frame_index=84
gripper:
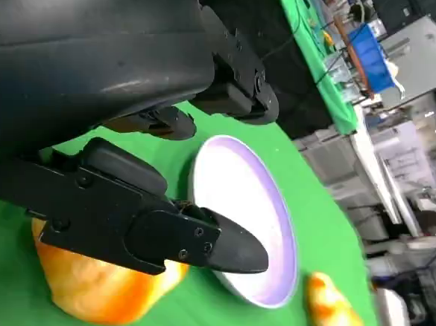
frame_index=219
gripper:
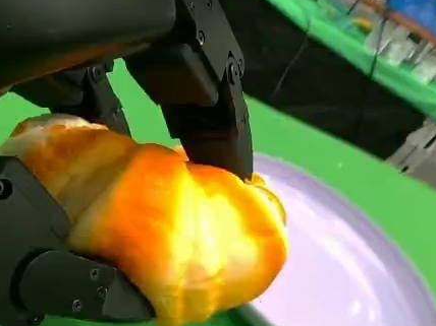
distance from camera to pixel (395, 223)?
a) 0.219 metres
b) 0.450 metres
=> b
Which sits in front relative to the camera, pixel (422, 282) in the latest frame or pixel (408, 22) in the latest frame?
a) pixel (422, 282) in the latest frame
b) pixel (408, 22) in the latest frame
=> a
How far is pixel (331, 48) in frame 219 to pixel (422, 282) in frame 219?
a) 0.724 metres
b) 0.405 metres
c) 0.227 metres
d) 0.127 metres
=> a
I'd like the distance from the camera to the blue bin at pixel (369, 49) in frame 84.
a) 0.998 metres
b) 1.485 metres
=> a
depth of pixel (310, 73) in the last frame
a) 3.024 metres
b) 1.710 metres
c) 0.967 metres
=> c
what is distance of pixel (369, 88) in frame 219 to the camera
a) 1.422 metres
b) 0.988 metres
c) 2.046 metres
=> b
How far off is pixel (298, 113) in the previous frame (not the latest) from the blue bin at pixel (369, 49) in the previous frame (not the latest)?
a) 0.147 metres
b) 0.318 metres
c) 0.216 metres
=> b
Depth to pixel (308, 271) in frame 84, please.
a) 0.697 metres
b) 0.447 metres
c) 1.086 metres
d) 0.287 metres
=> b
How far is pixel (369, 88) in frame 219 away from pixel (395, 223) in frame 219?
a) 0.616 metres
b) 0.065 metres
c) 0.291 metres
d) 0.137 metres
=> a
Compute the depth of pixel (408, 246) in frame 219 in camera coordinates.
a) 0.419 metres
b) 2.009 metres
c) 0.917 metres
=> a
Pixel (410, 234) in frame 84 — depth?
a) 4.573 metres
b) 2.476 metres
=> b
